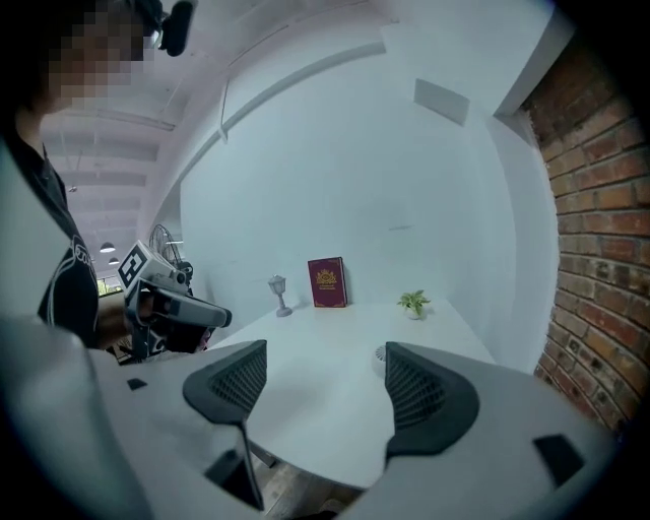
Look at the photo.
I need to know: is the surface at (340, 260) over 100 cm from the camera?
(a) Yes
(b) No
(b) No
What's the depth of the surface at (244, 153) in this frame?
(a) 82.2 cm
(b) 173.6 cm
(a) 82.2 cm
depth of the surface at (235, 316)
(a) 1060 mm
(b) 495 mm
(a) 1060 mm
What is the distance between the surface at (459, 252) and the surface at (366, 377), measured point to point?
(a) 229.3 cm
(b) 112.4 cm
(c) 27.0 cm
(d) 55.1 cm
(d) 55.1 cm
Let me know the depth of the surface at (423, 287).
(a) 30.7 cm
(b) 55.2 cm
(b) 55.2 cm
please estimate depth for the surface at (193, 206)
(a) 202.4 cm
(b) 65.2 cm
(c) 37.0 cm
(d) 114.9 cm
(d) 114.9 cm
